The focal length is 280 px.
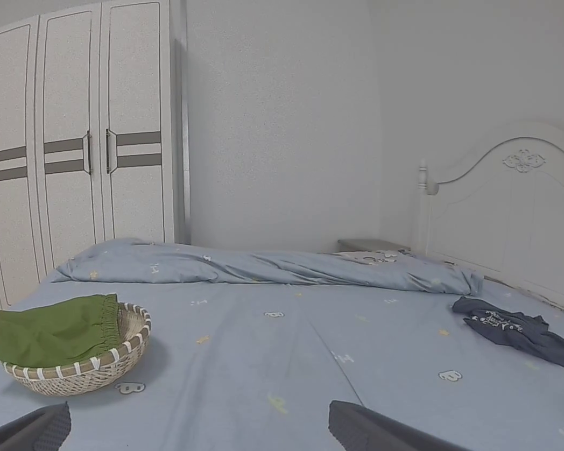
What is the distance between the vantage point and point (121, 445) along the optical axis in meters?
0.236

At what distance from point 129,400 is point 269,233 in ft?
5.947

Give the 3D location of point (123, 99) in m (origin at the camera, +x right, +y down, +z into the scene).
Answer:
(-0.792, -0.712, 1.281)

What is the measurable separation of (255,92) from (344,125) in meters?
0.723

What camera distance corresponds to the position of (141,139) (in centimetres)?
133.1

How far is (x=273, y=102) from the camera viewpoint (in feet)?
6.710

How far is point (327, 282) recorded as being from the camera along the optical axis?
1.040m

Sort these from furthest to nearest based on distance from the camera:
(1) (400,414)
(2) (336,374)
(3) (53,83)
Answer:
1. (3) (53,83)
2. (2) (336,374)
3. (1) (400,414)

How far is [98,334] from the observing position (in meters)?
0.397

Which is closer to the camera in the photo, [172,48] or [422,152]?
[172,48]

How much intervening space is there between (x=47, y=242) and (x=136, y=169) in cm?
68.6

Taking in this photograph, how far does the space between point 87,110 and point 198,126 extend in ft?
2.647

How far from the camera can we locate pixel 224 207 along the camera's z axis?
200.7 cm

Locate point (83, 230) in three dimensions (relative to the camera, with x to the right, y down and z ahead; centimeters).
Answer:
(-106.9, -0.4, 126.7)

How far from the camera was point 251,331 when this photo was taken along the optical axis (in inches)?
24.09

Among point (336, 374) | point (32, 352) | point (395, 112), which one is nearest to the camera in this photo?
point (32, 352)

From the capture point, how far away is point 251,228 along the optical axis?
207.7cm

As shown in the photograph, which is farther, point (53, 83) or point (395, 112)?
point (395, 112)

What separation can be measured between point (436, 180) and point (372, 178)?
64.0 cm

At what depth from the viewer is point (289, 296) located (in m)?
0.885

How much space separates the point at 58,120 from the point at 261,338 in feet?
5.063

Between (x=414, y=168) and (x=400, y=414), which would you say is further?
(x=414, y=168)

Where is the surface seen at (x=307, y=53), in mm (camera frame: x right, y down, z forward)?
(258, -1330, 2089)
